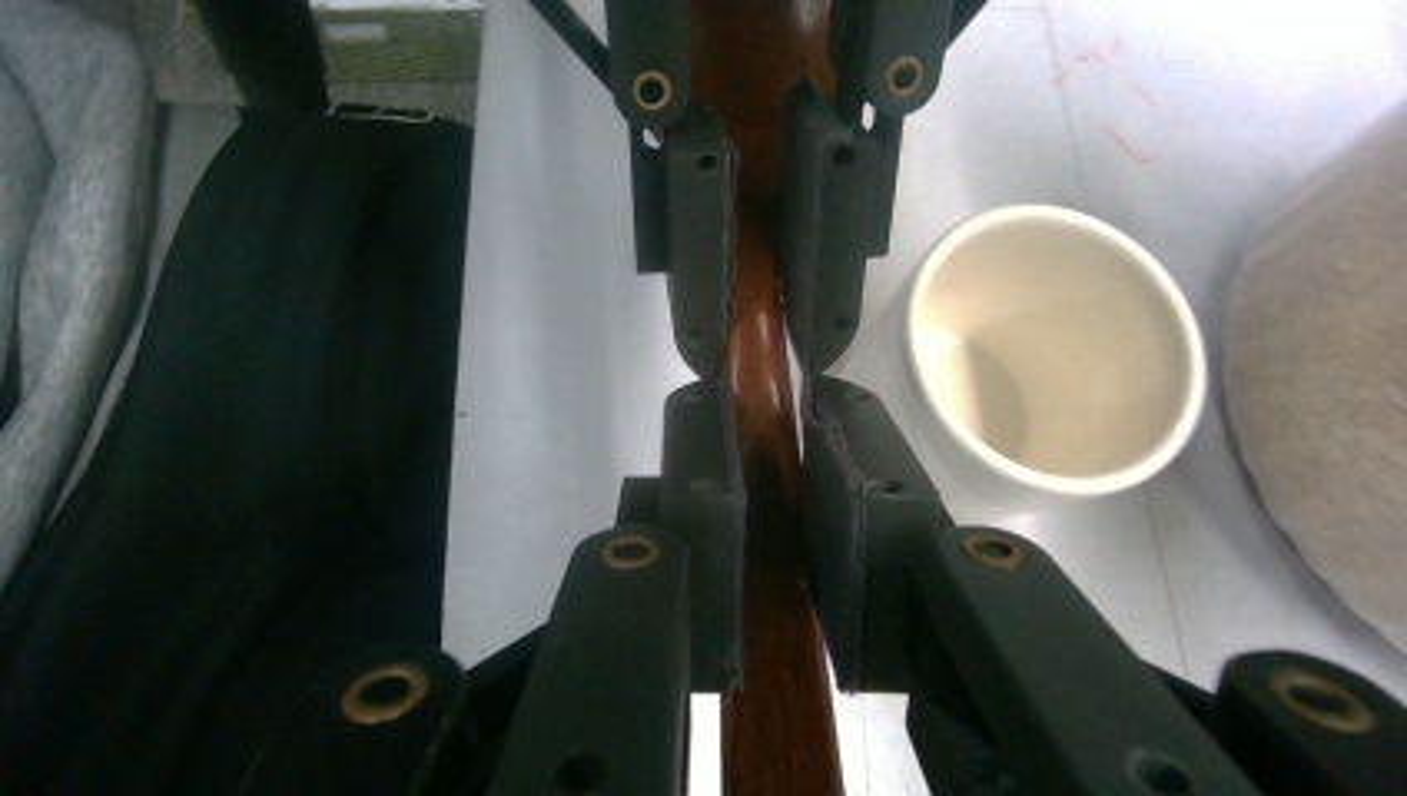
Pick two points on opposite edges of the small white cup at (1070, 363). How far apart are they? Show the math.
Physical size ≈ 6.2 cm
Edge pixels: (946, 239), (1169, 462)
Size in the image = √((1169 − 946)² + (462 − 239)²) = 315 px
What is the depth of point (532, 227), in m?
0.220
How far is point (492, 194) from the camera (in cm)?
22.2
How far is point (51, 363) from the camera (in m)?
0.239
